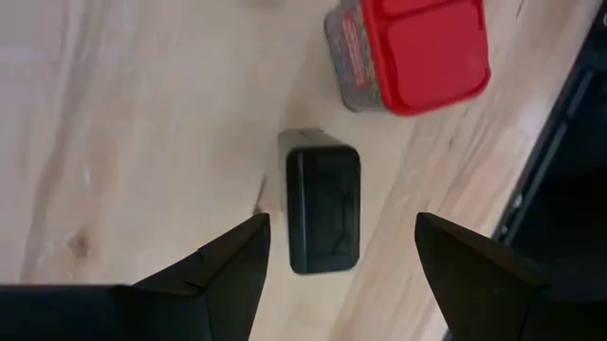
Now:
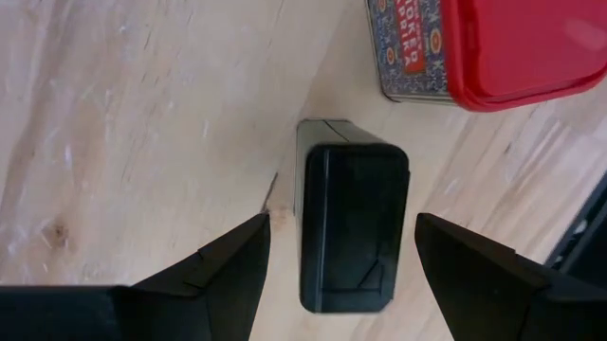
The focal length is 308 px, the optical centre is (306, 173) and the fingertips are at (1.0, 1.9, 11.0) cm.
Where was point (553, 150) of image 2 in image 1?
[487, 139]
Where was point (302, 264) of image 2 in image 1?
[289, 242]
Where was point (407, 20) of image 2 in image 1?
[353, 53]
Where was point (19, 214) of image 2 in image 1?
[46, 232]
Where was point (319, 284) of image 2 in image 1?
[303, 251]
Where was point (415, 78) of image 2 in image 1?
[364, 94]
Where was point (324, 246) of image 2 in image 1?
[305, 222]
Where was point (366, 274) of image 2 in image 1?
[337, 241]
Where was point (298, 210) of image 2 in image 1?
[284, 205]
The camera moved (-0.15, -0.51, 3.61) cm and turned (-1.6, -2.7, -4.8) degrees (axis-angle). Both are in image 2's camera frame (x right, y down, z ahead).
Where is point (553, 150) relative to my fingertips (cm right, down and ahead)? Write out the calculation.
Match in image 1: (487, 139)
Lens distortion: small
Without the rotation = (487, 139) rotated by (1.6, 2.7, 4.8) degrees = (510, 146)
Parallax in x = 510 - 553 = -43 px
Pixels from centre = 510 - 306 = 204 px
Depth = (focal length × move right - pixels from centre × move ahead) / parallax = (308 × (-0.15) - 204 × 3.61) / (-43) = (-46.2 - 736.44) / (-43) = -782.64 / (-43) = 18.2 cm
Right of the camera ≈ 14.8 cm
Down from the camera ≈ -1.4 cm
Offset = (right, down, depth) - fingertips = (14.8, -1.4, 18.2) - (1.0, 1.9, 11.0) = (13.8, -3.3, 7.2) cm
Between the fingers? no
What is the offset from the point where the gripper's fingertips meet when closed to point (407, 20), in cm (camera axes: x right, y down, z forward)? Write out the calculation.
Match in image 1: (353, 53)
Lens distortion: small
Without the rotation = (353, 53) rotated by (1.6, 2.7, 4.8) degrees = (379, 47)
Parallax in x = 379 - 407 = -28 px
Pixels from centre = 379 - 306 = 73 px
Depth = (focal length × move right - pixels from centre × move ahead) / parallax = (308 × (-0.15) - 73 × 3.61) / (-28) = (-46.2 - 263.53) / (-28) = -309.73 / (-28) = 11.1 cm
Right of the camera = (x - centre x) × depth / focal length = (407 - 306) × 11.1 / 308 = 3.6 cm
Down from the camera = (y - centre y) × depth / focal length = (20 - 173) × 11.1 / 308 = -5.5 cm
Offset = (right, down, depth) - fingertips = (3.6, -5.5, 11.1) - (1.0, 1.9, 11.0) = (2.6, -7.4, 0.1) cm
Between the fingers? no
